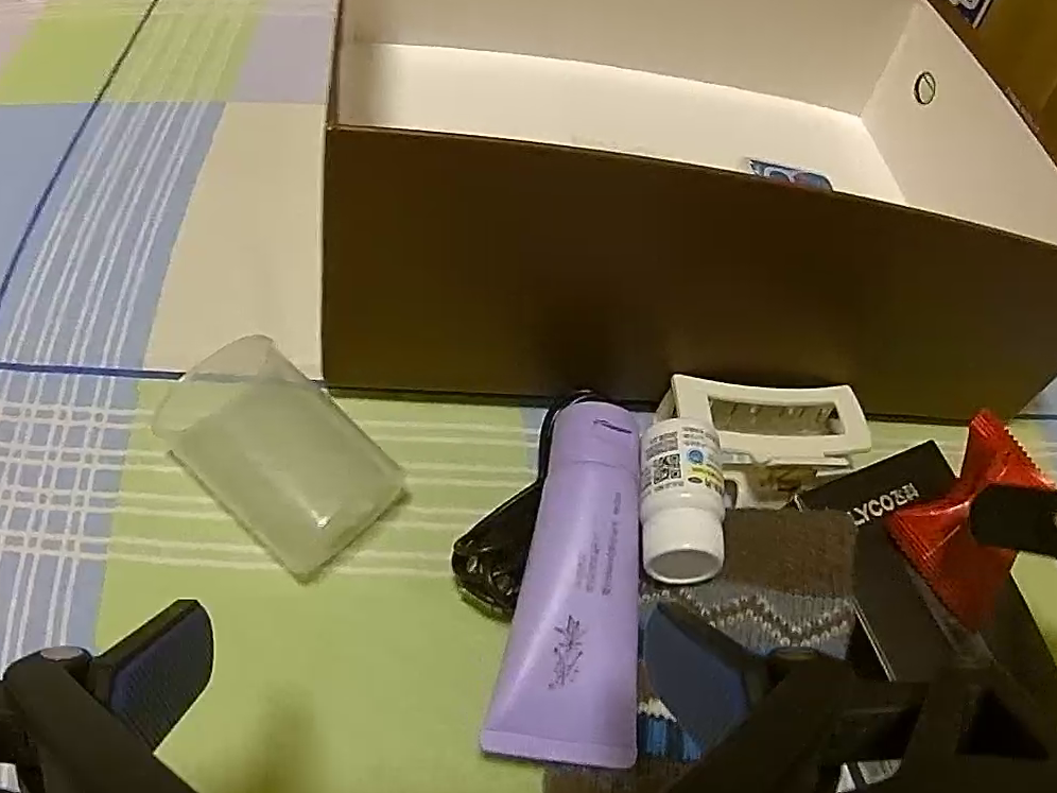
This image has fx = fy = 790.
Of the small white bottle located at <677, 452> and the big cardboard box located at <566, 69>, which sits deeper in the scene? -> Looks like the big cardboard box.
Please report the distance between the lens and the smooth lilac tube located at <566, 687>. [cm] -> The depth is 21.4 centimeters.
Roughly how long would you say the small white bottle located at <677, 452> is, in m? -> 0.052 meters, roughly.
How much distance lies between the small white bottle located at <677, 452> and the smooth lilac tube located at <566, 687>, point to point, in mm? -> Close to 79 millimeters.
